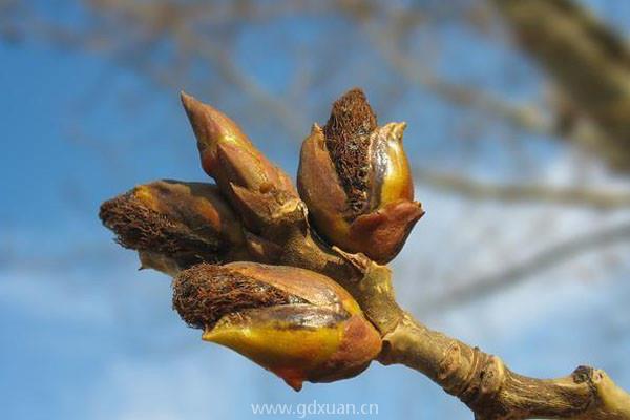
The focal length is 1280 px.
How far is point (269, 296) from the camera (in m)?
0.095
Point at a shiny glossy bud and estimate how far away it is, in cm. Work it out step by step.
Position in the image: (278, 319)
Endpoints: (173, 284), (377, 353)
Size in the image = √((377 − 173)² + (353 − 284)²) = 215 px
Physical size ≈ 1.6 cm
Depth = focal length × physical size ÷ size in the image = 1280 × 1.6 ÷ 215 = 9.5 cm
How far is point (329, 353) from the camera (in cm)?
9.5
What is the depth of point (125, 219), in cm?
10.0
